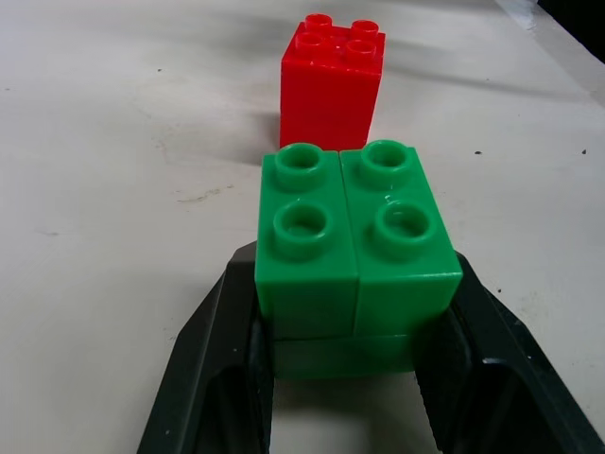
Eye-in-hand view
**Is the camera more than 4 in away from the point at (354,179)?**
no

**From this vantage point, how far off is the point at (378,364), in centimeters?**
8.0 cm

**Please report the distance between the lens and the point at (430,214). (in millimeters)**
66 mm

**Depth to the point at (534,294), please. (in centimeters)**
10.9 cm

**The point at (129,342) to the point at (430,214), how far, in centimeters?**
7.8 cm

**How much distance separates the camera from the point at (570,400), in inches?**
2.3 in

